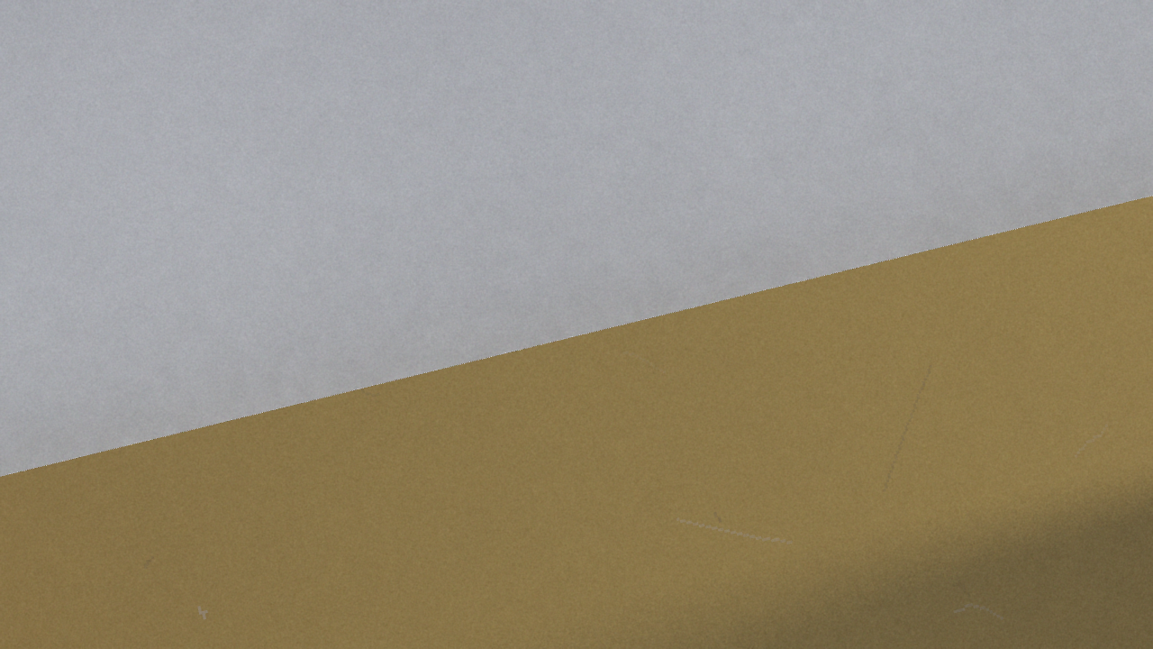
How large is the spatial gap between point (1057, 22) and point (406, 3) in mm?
76

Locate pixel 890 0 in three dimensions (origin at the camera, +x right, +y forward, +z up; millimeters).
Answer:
(35, 472, 36)

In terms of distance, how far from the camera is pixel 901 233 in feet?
1.627

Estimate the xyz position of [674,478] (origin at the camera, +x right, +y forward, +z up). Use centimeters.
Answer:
(2.5, 105.9, -3.9)

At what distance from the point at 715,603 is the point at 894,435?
0.063 meters

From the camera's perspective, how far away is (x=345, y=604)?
1052mm

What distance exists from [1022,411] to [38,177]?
1.935ft

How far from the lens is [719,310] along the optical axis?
1.070 metres

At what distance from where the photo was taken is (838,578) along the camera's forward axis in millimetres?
1053

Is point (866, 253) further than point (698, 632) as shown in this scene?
No

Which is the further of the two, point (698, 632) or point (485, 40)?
point (698, 632)

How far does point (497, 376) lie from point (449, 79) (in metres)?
0.581

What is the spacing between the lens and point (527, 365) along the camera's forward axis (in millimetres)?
1066

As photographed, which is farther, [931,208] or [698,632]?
[698,632]

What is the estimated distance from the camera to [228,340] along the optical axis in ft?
1.669

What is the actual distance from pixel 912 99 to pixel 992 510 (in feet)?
1.931

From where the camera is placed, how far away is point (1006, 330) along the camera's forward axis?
3.504 feet

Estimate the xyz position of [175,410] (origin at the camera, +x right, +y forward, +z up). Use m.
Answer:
(-0.050, 0.524, -0.011)

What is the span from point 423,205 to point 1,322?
57 millimetres

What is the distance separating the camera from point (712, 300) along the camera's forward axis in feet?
1.667

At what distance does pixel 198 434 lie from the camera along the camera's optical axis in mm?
1062
